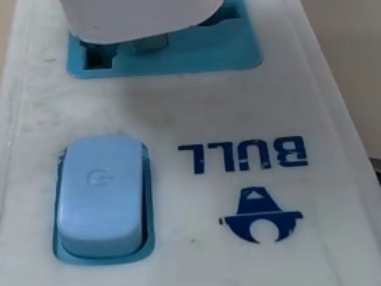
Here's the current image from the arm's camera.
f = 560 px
In this picture, how far from the camera is point (275,121)? Report lengths in inches.
=> It's roughly 3.1 inches from the lens.
how far away is the strip seen at (271,200) from the camera in this shot
Report lengths in inches.
=> That's 2.8 inches.
What's the depth of the blue socket seen at (164,45) in this frame? Report lengths in inches.
=> I'd say 3.5 inches.
Where along the depth axis is point (301,181), counting from the camera? Report lengths in inches.
=> 2.9 inches from the camera.
Could you estimate how far point (279,136) is from the camera? Report lengths in inches.
=> 3.1 inches or so.
Where along the depth axis is point (139,69), counting from the camera? Report lengths in inches.
=> Estimated at 3.4 inches.
how far is it point (275,121) to the blue socket seen at (164,45)
Report lengths in inches.
=> My estimate is 0.9 inches.
